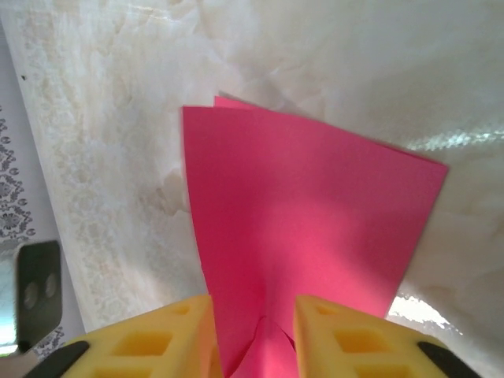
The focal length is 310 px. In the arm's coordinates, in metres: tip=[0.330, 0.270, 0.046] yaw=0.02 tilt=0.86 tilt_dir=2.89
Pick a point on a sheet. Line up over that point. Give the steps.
Sheet: at (307, 228)
Going straight down, the gripper lands at: (323, 271)
Gap right in the picture ≈ -0.007 m
Gap up in the picture ≈ 0.015 m
Picture right, in the arm's axes = (cos(yaw), sin(yaw)) = (cos(0.02), sin(0.02)) = (1.000, 0.020)
Picture up, in the arm's axes = (-sin(yaw), cos(yaw)) = (-0.020, 1.000)
Move = gap right × picture right + gap up × picture up = -0.007 × (1.000, 0.020) + 0.015 × (-0.020, 1.000) = (-0.007, 0.015) m
Target = tip + move = (0.330, 0.270) + (-0.007, 0.015) = (0.323, 0.285) m
Distance to move = √((-0.007)² + 0.015²) = 0.017 m
Already lined up (within 0.02 m)? 0.017 < 0.02, so yes
